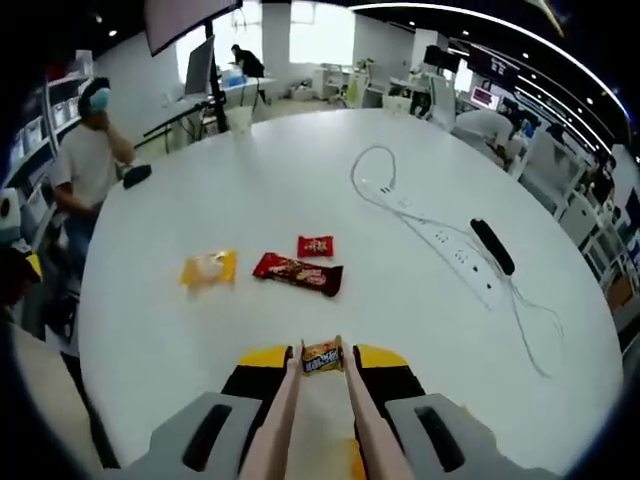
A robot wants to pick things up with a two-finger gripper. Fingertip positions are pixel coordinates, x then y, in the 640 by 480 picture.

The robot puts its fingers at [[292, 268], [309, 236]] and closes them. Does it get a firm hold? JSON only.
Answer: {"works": false, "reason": "finger_hits_object"}

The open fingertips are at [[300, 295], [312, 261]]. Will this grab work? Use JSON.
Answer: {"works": true}

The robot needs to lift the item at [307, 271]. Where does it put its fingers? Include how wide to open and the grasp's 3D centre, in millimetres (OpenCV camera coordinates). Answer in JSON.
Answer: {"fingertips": [[289, 292], [302, 258]], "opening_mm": 46, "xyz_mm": [-30, 30, 234]}

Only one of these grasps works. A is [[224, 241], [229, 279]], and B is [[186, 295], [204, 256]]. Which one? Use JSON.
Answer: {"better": "B", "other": "slips"}

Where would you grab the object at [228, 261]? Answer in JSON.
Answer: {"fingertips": [[205, 253], [210, 293]]}

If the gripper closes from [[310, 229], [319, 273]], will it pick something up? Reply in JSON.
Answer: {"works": false, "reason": "blocked"}

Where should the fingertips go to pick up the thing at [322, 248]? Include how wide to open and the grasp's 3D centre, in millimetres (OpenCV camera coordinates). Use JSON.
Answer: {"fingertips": [[283, 244], [347, 249]], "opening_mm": 80, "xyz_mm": [-10, -1, 260]}

